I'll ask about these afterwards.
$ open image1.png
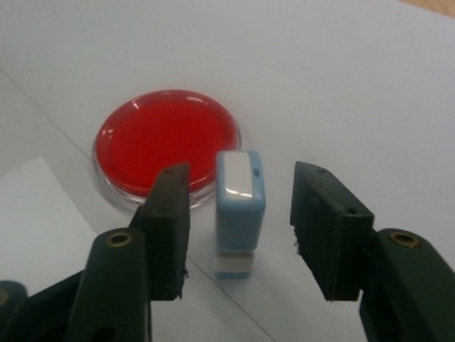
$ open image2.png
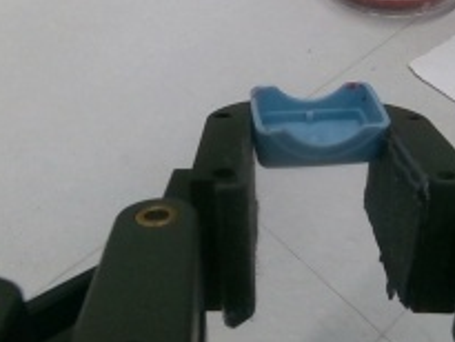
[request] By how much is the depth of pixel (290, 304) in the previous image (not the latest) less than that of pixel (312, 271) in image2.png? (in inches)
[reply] 1.4 in
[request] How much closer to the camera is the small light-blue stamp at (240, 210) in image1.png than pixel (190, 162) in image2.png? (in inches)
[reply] 4.5 in
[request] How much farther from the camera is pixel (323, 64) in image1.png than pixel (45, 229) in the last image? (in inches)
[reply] 1.6 in
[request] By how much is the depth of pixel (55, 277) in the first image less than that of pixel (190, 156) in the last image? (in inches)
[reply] 2.7 in
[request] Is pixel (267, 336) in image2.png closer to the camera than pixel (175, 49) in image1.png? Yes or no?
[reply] yes
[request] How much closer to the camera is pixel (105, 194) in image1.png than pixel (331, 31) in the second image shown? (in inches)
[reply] 3.2 in
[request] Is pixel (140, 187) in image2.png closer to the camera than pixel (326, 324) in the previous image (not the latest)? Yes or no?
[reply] no
